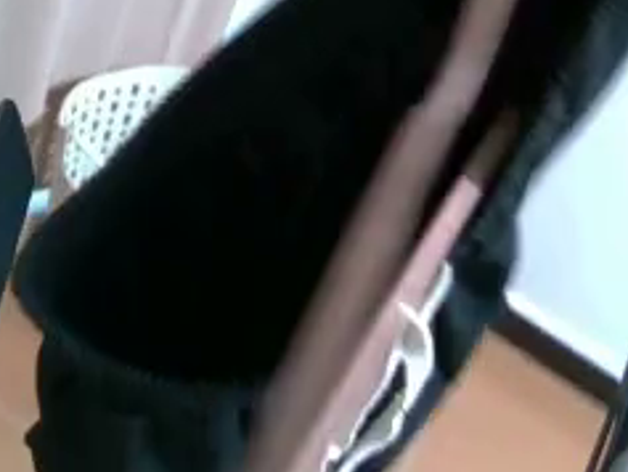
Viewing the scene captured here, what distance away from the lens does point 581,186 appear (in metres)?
1.613

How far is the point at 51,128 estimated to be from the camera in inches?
53.81

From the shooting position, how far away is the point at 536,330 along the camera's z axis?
179.6 centimetres

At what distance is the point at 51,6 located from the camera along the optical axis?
117.6cm

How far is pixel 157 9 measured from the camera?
1456 millimetres

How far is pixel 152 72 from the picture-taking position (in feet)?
5.020

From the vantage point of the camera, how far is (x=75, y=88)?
1.376 m
